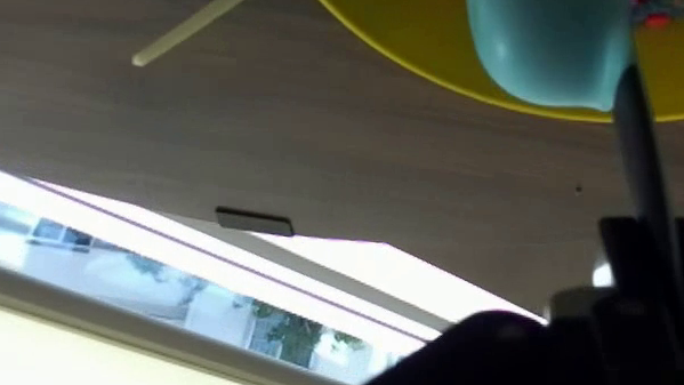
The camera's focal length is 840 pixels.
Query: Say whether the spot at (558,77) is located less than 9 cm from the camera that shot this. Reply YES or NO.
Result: NO
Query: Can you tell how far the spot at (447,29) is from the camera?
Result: 25.6 cm, roughly.
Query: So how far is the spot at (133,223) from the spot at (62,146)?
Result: Close to 51.8 cm.
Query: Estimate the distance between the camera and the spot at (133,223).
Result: Somewhere near 106.4 cm.
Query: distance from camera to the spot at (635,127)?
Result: Estimated at 16.6 cm.
